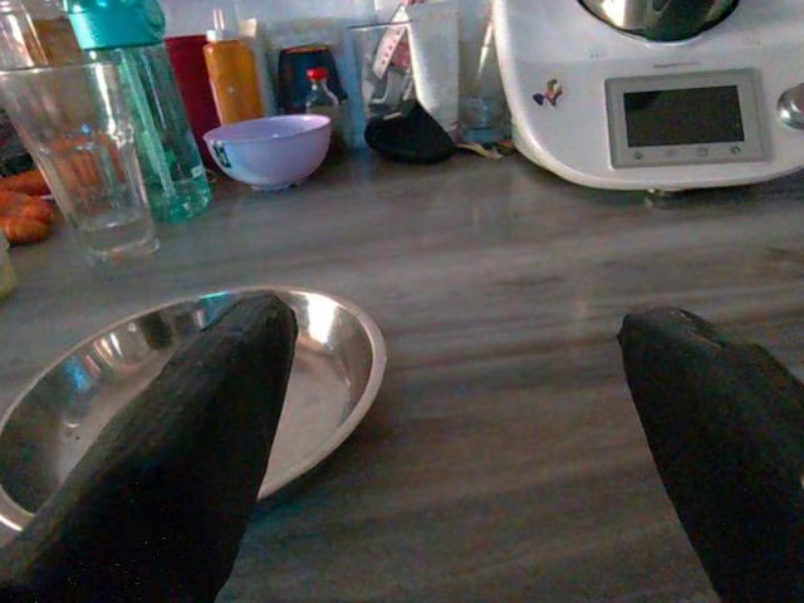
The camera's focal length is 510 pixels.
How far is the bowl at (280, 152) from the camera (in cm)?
54.2
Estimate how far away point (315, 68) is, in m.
0.623
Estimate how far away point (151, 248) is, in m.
0.433
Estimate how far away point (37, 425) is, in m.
0.211
